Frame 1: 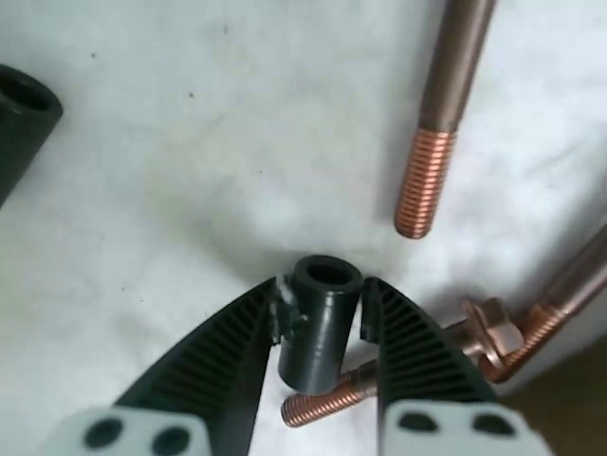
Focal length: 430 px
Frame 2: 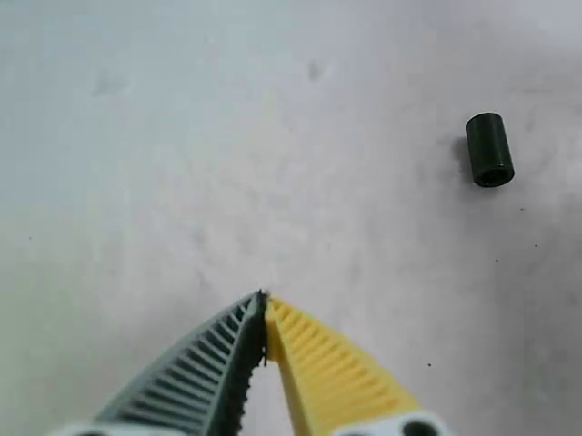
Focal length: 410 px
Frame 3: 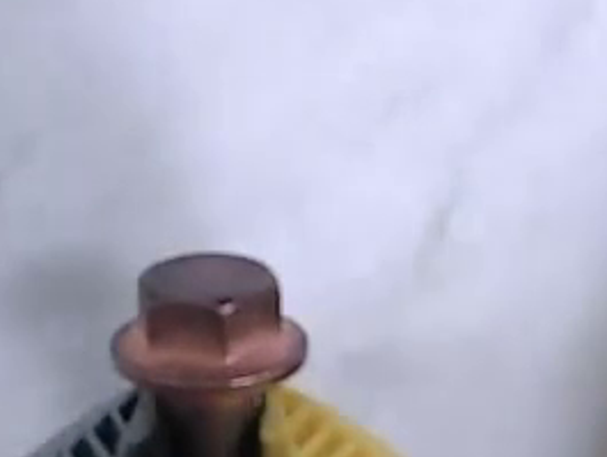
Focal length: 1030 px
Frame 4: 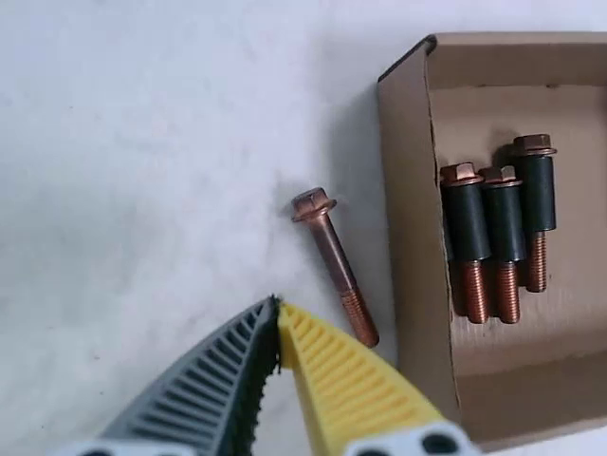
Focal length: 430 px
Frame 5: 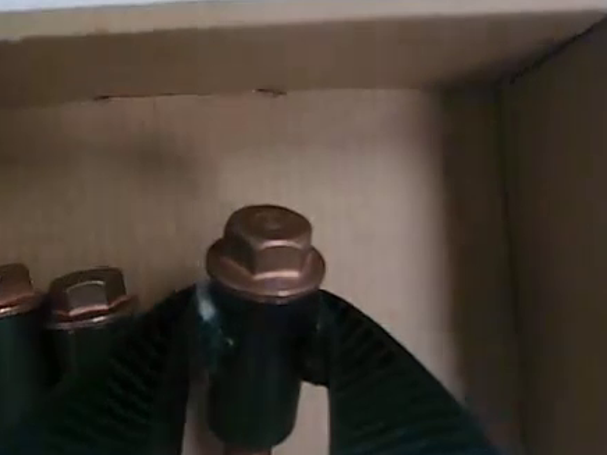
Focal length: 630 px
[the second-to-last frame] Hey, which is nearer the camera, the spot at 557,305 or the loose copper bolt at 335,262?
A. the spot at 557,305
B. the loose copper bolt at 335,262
B

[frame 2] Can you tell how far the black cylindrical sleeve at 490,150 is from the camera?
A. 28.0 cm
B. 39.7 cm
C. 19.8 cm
C

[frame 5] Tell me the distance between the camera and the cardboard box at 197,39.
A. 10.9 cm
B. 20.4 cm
A

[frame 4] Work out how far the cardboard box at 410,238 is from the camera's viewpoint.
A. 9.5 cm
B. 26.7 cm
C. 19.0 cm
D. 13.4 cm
C

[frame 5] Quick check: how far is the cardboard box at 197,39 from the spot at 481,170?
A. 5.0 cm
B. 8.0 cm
B

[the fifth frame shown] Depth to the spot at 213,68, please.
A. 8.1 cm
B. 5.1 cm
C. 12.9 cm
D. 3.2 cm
C

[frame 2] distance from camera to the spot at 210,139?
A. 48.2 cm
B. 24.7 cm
B

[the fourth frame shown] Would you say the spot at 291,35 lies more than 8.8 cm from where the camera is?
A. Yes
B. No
A

